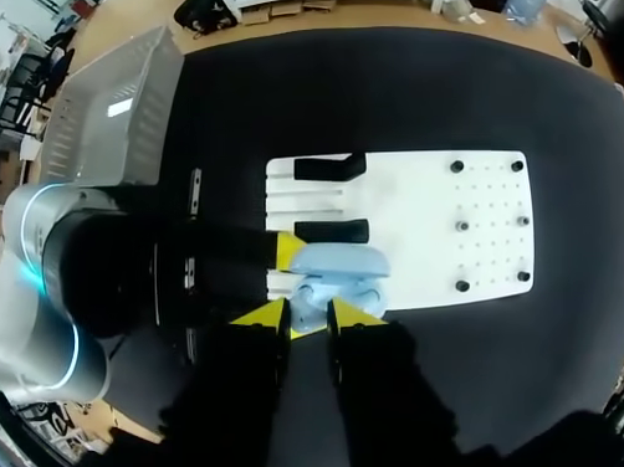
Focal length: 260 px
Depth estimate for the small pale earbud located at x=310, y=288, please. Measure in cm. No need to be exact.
The camera is 13 cm from the small pale earbud located at x=310, y=288.
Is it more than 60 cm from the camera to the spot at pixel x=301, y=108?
no
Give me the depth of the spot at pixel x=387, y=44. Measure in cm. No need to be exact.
Looks like 25 cm.
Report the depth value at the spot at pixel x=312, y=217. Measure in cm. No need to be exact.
Roughly 26 cm from the viewpoint.
